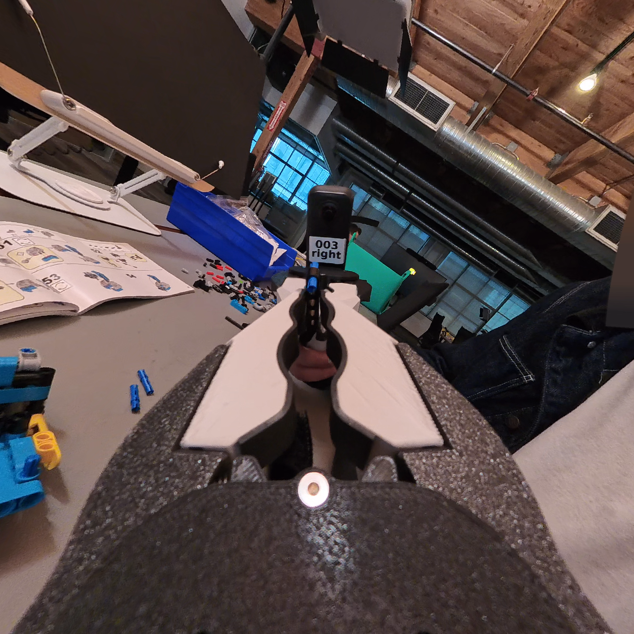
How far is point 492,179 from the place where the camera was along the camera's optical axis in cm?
321.0

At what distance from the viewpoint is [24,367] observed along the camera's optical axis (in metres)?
0.14

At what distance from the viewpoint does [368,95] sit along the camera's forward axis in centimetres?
331.6

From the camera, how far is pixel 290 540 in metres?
0.04

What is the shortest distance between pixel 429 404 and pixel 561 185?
5.04 m

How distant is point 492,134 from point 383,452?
16.120 ft

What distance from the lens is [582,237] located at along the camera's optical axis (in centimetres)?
309.6

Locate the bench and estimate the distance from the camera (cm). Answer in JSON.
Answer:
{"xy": [113, 346], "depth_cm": 23.4}

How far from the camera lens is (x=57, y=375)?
0.604 feet

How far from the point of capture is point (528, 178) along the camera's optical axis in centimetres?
305.2

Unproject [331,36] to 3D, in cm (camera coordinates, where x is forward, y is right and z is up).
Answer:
(79.7, 4.2, 84.0)

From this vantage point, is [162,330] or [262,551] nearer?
[262,551]

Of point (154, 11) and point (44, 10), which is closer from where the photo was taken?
point (44, 10)

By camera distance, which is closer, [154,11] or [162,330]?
[162,330]

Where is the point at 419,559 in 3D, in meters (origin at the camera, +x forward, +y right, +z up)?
(0.043, 0.017, -0.039)

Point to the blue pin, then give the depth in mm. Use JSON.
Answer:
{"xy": [312, 283], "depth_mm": 145}

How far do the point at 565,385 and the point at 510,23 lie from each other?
3888 mm

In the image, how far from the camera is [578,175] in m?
3.43

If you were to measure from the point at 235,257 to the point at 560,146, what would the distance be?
4657mm
